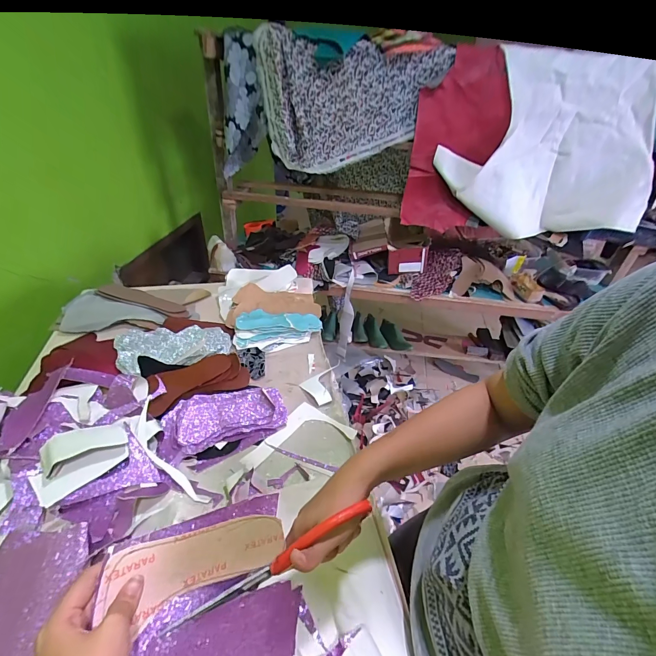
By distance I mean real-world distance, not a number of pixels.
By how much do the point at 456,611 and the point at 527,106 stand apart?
1.226 m

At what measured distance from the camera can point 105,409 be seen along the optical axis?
0.586 m

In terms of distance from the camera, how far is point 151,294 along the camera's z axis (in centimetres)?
90.4

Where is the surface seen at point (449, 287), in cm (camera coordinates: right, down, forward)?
(45.1, -14.9, 126.5)

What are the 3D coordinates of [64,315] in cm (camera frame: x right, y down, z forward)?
(-62.9, -3.1, 81.6)

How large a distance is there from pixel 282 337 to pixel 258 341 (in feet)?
0.190

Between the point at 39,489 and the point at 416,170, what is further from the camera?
the point at 416,170

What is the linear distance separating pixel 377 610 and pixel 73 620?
0.306 metres

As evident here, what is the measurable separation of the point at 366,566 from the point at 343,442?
0.194m

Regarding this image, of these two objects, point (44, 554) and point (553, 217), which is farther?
point (553, 217)

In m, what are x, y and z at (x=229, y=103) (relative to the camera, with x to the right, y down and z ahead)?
(-0.324, -0.740, 1.125)

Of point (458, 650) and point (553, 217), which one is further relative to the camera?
point (553, 217)

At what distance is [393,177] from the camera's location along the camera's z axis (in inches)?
55.62

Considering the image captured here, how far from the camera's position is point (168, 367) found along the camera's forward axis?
66.5cm

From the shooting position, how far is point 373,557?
0.446 meters

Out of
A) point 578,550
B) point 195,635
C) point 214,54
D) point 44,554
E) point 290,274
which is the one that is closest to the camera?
point 578,550

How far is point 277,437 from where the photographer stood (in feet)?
1.961

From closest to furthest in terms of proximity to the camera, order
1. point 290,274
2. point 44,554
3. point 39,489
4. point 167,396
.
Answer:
point 44,554 → point 39,489 → point 167,396 → point 290,274

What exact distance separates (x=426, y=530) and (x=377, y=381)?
1251 mm

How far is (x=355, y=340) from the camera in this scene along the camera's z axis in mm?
1583

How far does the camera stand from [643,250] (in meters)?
1.166

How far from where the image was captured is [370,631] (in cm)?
38.1

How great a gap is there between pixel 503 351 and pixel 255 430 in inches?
55.55
